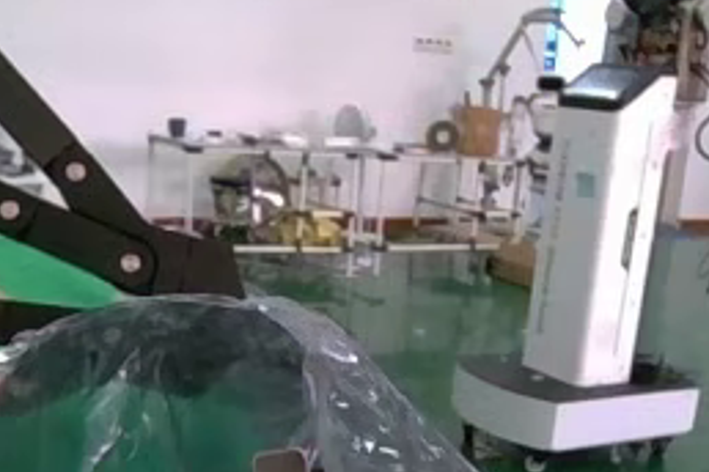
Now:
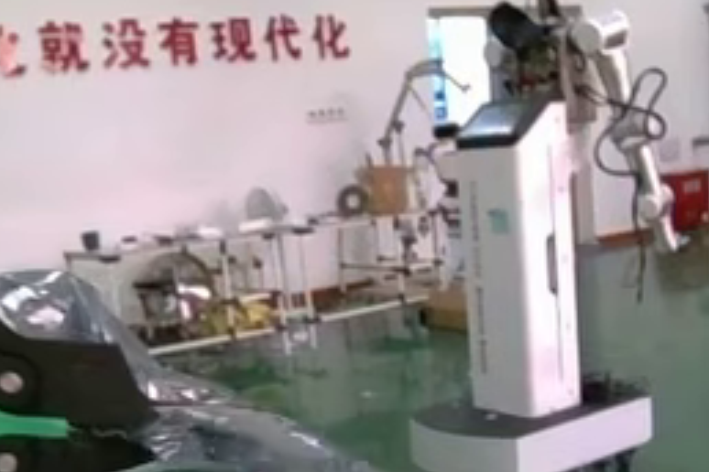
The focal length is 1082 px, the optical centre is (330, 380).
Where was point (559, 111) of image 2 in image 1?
[669, 85]
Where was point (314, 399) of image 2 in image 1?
[365, 326]
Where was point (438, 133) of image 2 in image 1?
[542, 84]
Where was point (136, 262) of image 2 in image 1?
[217, 157]
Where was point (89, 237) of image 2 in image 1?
[176, 123]
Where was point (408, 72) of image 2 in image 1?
[524, 16]
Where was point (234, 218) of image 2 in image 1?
[322, 131]
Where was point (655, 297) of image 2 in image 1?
out of view
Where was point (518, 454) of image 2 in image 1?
[556, 419]
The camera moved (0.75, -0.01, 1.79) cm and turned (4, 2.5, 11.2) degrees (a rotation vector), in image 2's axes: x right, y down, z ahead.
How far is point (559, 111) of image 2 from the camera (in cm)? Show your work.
Same point in image 1: (669, 85)
Lens distortion: small
With the camera's turn undone = (669, 85) rotated by (-4, -2.5, -11.2) degrees = (558, 114)
Parallax in y = 114 - 111 = 3 px, too small to triangulate
Depth by eye ≈ 308.1 cm
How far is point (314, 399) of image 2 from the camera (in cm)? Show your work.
Same point in image 1: (365, 326)
Lens distortion: small
With the camera's turn undone = (365, 326) rotated by (-4, -2.5, -11.2) degrees = (314, 400)
Parallax in y = 400 - 399 = 1 px, too small to triangulate
Depth by eye ≈ 477.5 cm
